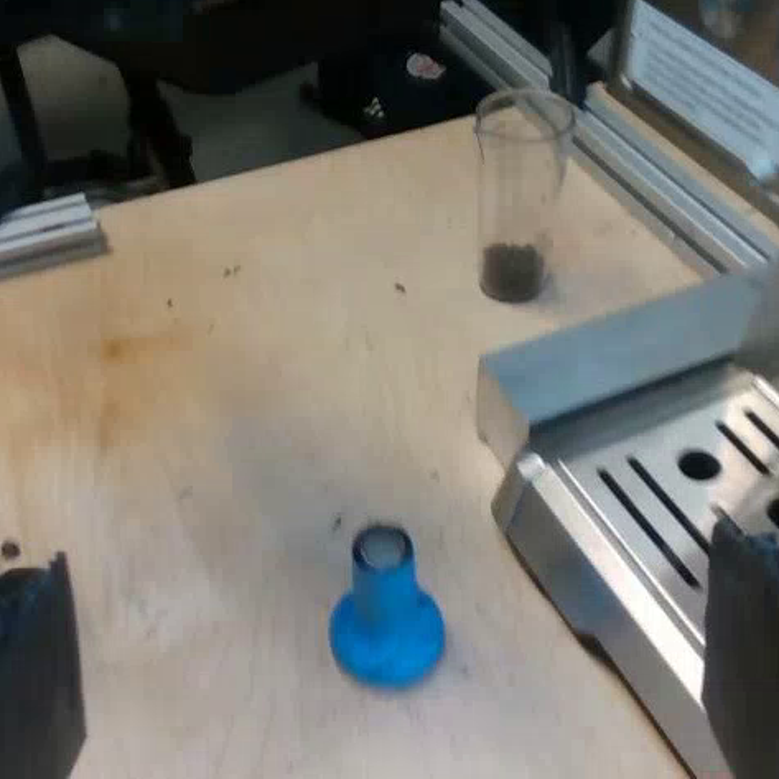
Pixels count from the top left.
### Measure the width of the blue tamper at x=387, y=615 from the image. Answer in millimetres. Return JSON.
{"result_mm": 44}

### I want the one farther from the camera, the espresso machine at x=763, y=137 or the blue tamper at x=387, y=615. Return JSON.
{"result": "blue tamper"}

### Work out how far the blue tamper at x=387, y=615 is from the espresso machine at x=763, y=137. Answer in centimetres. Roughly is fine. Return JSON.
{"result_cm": 23}

